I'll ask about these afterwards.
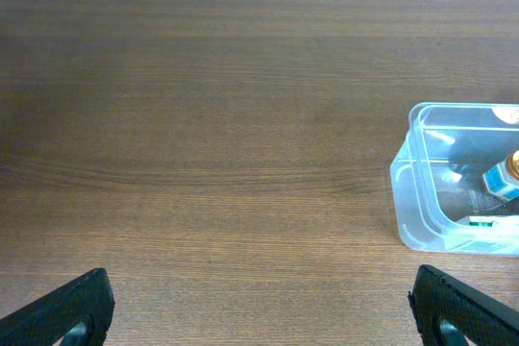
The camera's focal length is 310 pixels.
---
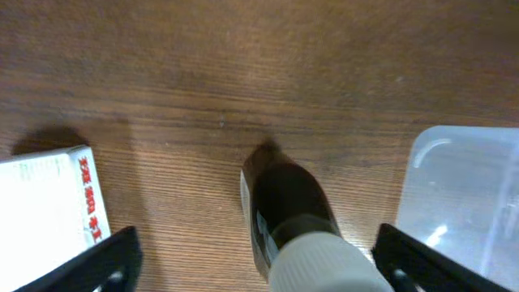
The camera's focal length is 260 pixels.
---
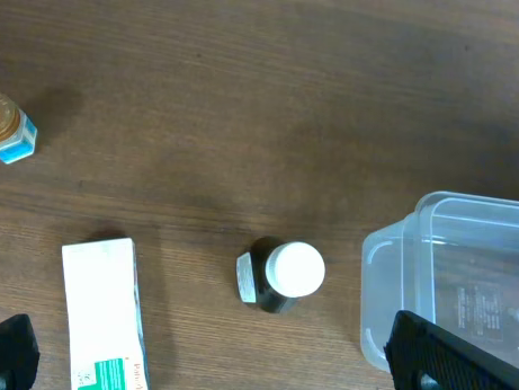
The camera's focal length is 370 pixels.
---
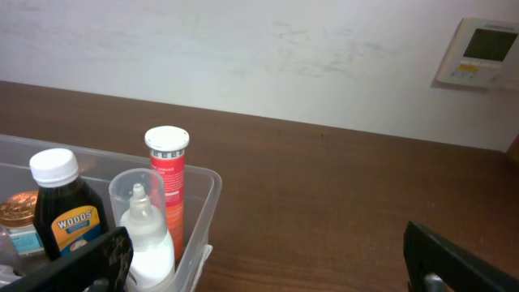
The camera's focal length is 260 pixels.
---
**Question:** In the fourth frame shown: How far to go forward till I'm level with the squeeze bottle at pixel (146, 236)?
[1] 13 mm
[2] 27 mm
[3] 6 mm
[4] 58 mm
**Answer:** [4] 58 mm

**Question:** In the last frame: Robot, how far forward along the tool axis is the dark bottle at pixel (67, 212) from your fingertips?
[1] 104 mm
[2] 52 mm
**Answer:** [1] 104 mm

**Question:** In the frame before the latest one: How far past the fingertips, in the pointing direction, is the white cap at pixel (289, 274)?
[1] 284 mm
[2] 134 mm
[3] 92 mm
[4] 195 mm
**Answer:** [3] 92 mm

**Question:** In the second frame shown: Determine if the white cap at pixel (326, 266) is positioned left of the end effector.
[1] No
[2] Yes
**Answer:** [1] No

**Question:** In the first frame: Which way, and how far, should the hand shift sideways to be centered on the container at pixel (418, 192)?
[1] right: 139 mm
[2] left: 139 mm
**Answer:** [1] right: 139 mm

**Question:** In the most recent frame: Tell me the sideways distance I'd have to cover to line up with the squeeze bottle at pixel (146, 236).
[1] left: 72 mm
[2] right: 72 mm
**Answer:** [1] left: 72 mm

